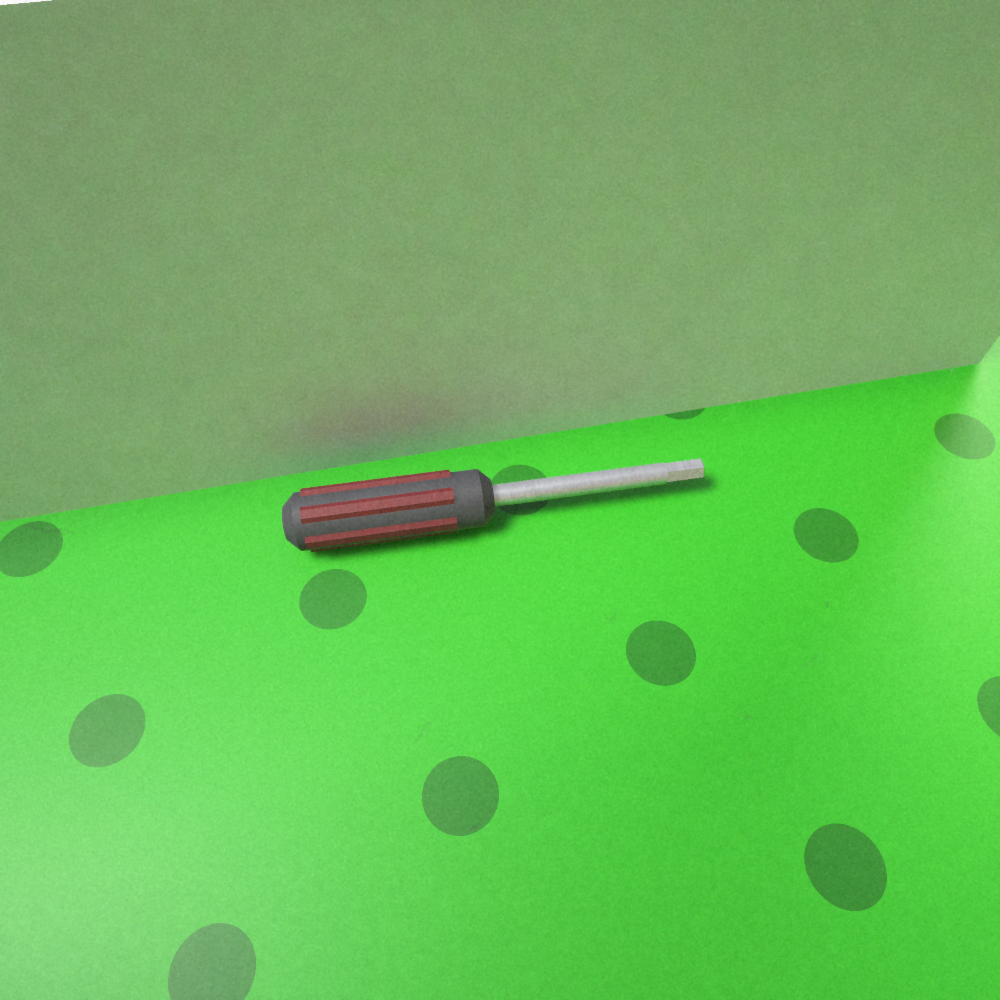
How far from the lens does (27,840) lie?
164 mm

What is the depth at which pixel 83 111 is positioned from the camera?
12.8 centimetres

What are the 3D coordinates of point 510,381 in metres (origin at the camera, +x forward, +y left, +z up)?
(0.203, -0.003, 0.030)

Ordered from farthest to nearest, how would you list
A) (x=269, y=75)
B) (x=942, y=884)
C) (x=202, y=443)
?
(x=202, y=443) > (x=942, y=884) > (x=269, y=75)

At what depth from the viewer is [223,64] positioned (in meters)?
0.126

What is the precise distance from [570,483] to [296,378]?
0.071 metres

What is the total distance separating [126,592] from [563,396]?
121 millimetres

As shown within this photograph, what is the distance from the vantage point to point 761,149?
0.160 meters

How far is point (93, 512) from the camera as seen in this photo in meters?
0.209

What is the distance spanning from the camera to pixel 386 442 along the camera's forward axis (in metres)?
0.213

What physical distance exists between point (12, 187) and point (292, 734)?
11.9 cm

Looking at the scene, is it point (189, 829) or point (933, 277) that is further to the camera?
point (933, 277)

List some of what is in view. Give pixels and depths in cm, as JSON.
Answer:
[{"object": "screwdriver", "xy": [442, 502], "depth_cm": 19.4}]

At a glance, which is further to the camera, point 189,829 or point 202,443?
point 202,443

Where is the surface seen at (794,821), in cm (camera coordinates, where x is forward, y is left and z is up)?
(16.7, -6.2, -6.7)

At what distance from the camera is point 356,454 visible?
214mm

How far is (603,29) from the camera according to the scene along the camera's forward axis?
134mm

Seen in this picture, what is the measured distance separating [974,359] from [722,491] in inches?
3.68
